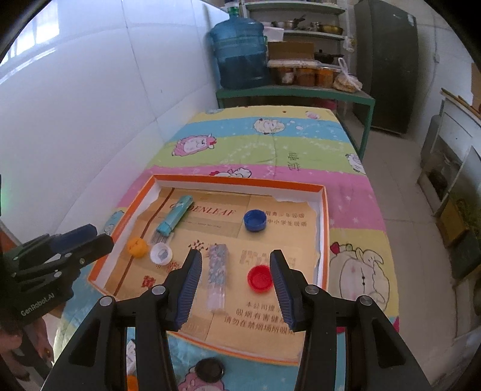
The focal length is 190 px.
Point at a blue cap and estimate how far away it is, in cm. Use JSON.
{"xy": [254, 219], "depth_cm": 25.1}
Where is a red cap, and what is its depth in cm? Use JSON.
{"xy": [259, 278], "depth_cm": 19.7}
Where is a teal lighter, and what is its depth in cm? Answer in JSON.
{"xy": [169, 223], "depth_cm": 25.7}
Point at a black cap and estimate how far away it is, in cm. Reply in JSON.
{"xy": [209, 364], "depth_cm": 13.6}
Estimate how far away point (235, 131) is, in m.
0.47
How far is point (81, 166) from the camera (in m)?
0.25
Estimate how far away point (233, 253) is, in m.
0.23
